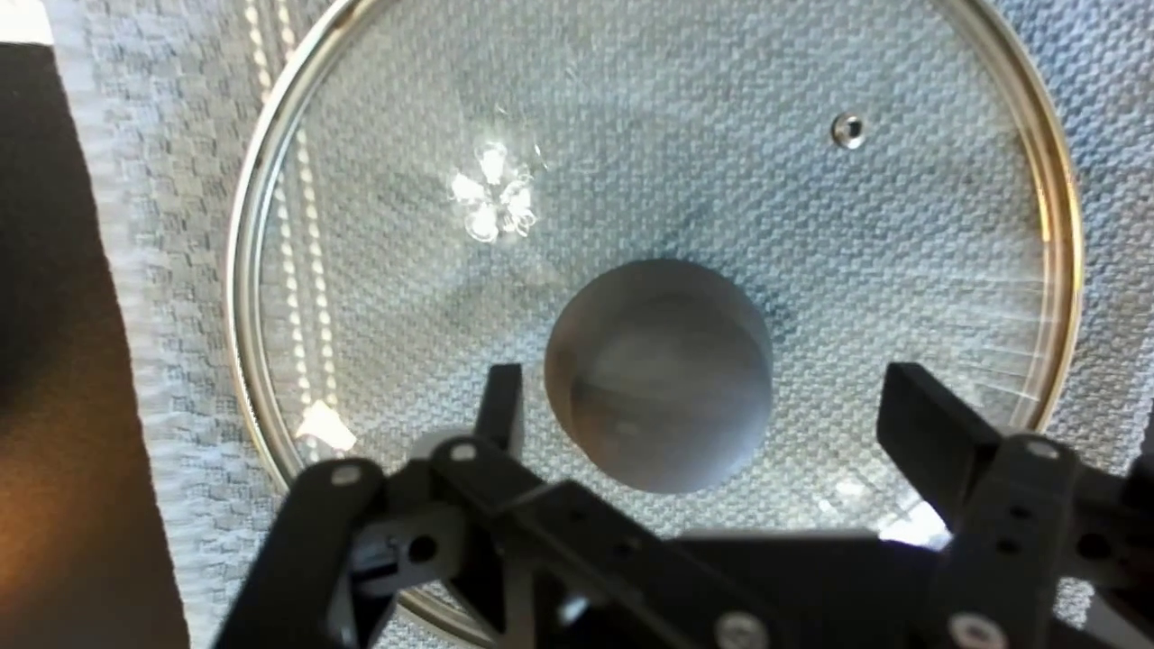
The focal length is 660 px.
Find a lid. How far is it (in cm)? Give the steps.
Location: (515, 145)
Opposite edges: (228, 268), (1080, 268)
Apparent size = 1080 - 228 = 852 px
True size ≈ 27.2 cm
Distance from the camera = focal length * true size / apparent size = 660 * 27.2 / 852 = 21.1 cm
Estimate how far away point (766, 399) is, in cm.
17.2
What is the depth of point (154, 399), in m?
0.235
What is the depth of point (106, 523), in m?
0.254
